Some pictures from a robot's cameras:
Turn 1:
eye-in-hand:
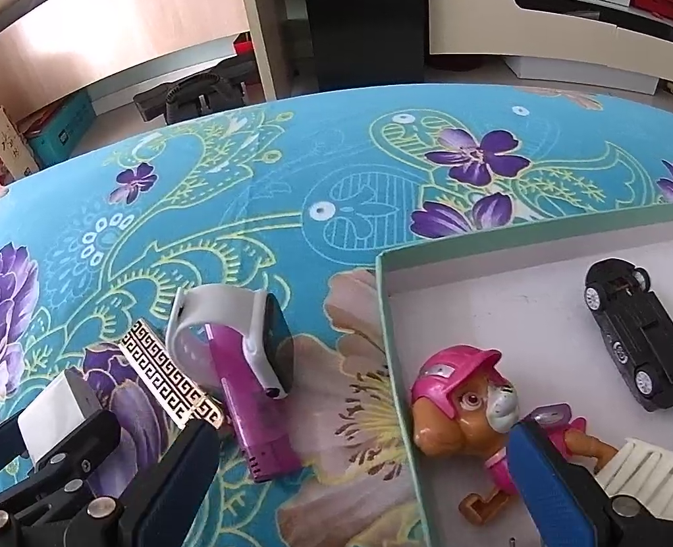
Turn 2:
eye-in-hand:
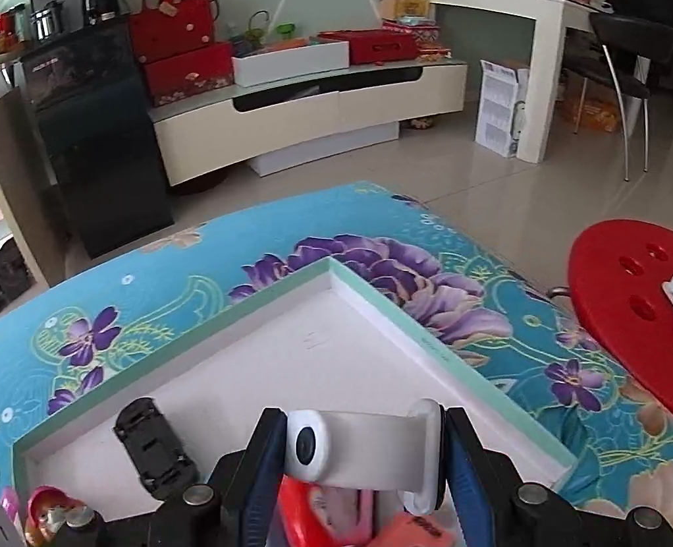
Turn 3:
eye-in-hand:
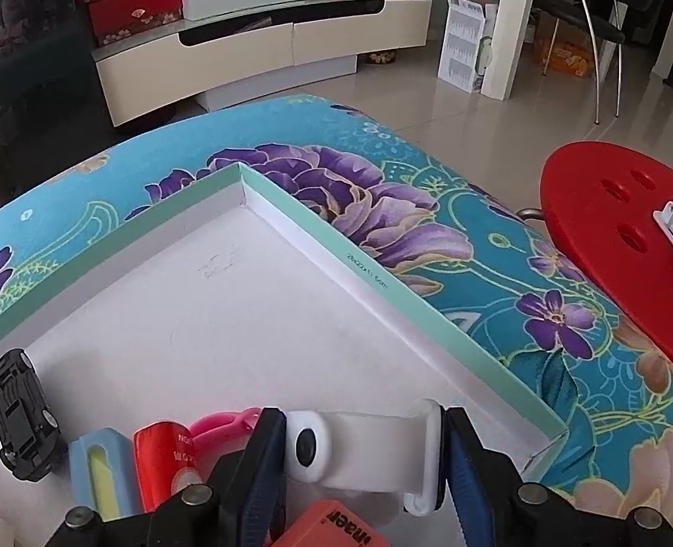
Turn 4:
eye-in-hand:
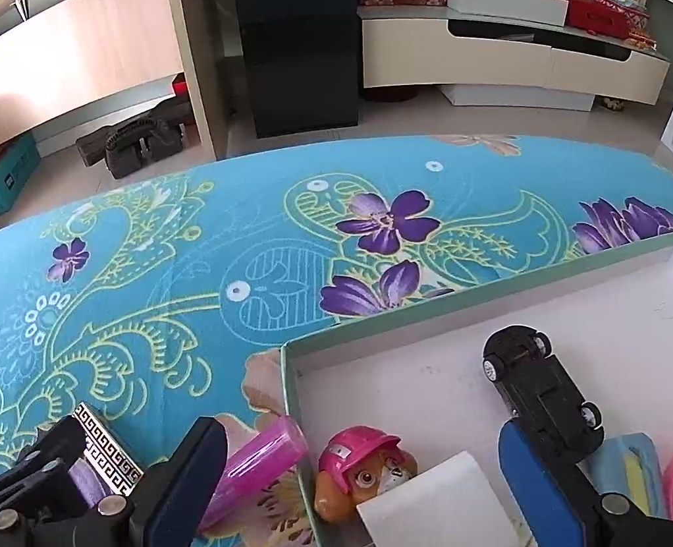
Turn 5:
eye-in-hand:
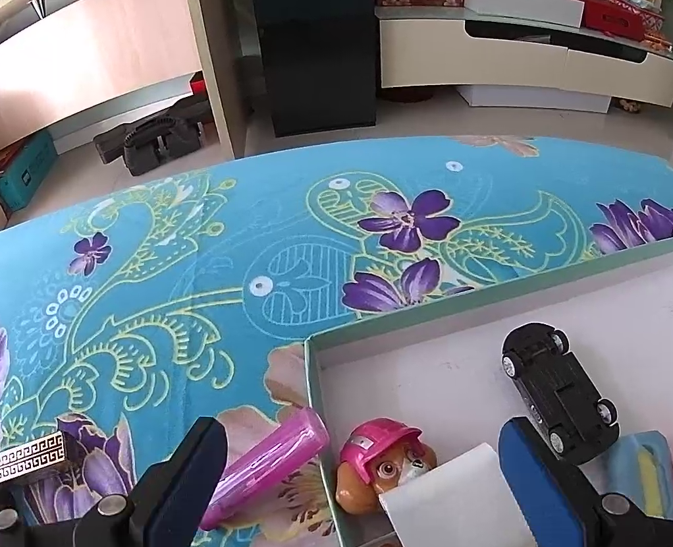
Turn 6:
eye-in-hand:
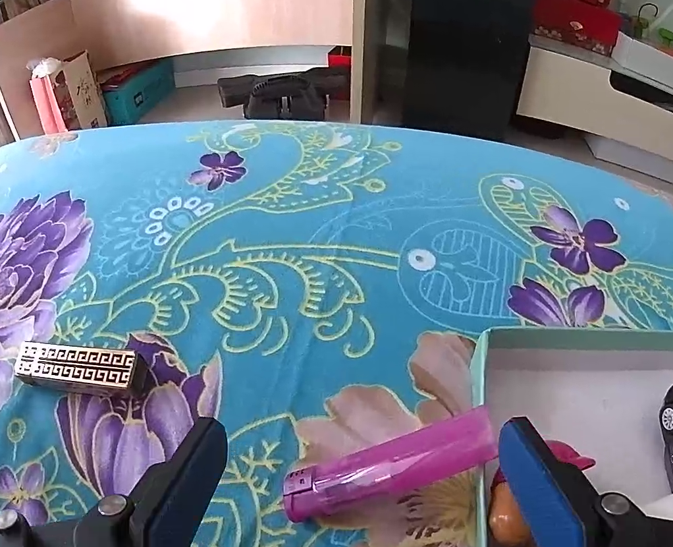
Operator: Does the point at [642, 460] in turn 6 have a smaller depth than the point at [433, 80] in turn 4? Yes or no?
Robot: Yes.
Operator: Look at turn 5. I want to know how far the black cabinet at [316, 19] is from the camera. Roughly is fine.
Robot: 96 cm.
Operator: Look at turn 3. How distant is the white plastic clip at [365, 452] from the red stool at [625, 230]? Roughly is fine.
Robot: 30 cm.
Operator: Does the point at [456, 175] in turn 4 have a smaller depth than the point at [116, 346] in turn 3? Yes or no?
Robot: No.
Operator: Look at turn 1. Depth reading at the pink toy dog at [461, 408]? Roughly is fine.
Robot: 12 cm.
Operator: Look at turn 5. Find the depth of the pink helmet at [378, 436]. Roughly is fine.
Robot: 15 cm.
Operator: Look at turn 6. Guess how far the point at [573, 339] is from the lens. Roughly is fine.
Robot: 15 cm.
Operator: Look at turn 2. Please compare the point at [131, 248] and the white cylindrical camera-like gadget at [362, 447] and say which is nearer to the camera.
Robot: The white cylindrical camera-like gadget at [362, 447].
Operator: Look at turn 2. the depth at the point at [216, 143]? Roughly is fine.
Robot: 125 cm.
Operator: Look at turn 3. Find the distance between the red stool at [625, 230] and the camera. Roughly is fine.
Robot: 27 cm.
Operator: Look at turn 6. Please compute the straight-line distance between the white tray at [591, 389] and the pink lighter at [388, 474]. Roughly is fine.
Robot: 11 cm.
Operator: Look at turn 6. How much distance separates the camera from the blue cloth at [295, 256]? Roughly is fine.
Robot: 22 cm.
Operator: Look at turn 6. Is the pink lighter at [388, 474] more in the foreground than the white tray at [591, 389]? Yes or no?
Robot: Yes.
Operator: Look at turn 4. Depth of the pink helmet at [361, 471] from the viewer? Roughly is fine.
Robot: 14 cm.
